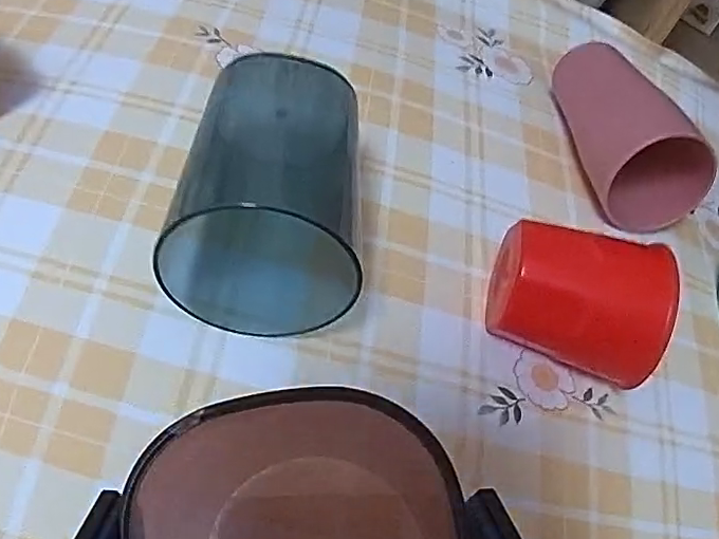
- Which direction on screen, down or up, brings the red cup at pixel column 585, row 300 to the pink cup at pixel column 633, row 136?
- up
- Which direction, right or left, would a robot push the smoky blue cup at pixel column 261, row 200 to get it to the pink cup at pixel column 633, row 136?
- right
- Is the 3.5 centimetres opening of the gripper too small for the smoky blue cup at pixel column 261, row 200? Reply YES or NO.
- YES
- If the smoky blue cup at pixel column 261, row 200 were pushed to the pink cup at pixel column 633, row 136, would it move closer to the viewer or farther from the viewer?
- farther
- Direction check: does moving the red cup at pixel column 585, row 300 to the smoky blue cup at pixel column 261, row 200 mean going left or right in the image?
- left
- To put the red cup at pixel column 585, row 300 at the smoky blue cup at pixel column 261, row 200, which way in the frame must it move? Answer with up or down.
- up
